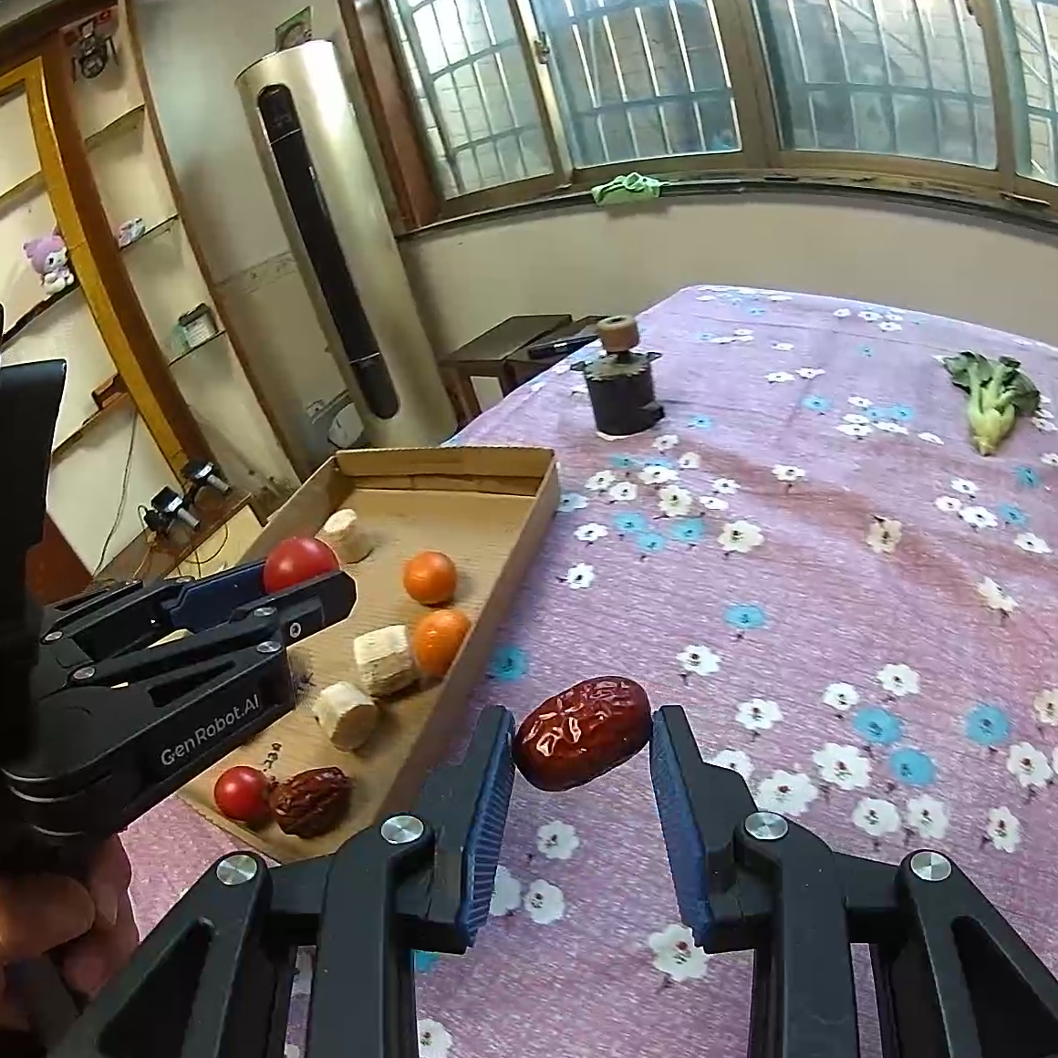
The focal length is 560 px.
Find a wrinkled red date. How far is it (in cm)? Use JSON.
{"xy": [583, 731], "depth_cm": 11.7}
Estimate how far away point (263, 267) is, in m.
1.66
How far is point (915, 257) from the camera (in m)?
0.94
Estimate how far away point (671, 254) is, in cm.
132.2
